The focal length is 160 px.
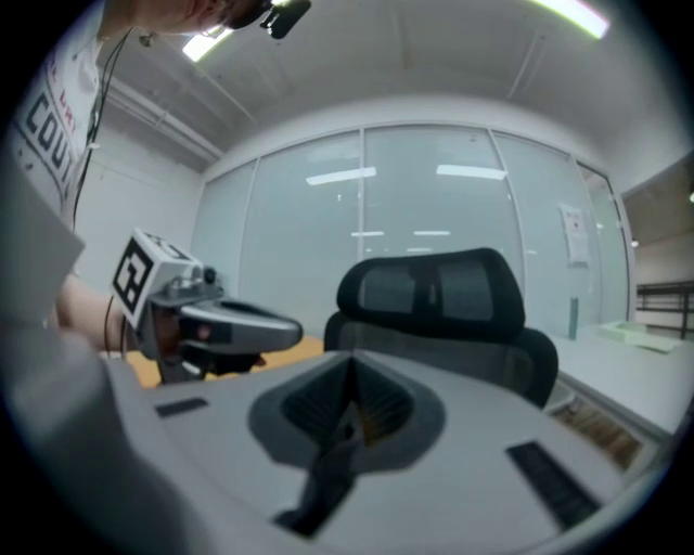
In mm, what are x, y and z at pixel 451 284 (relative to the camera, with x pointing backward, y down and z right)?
(-273, 21, 190)

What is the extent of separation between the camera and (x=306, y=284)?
43.21 inches

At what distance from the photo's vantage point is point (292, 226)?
1177mm

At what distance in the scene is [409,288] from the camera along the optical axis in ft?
1.115

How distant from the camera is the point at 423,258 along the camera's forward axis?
345 mm

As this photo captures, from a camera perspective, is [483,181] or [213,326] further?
[483,181]

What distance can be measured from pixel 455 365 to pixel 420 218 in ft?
2.953

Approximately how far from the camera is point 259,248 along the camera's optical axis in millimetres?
1236

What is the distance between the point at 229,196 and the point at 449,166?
6.838ft

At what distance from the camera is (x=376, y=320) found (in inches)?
13.95

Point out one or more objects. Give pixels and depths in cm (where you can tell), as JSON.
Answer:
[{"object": "chair", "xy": [434, 298], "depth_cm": 29.6}, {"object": "strap", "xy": [323, 469]}]

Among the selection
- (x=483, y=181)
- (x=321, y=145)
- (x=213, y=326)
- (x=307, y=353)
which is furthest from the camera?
(x=321, y=145)

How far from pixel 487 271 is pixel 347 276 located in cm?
27.1

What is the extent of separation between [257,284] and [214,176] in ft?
5.908

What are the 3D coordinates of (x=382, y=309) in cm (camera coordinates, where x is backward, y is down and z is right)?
(-35.7, 8.1, 7.4)

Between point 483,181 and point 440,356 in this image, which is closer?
point 440,356

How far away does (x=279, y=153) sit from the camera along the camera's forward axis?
4.355 feet

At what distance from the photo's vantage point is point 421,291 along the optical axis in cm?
32.0
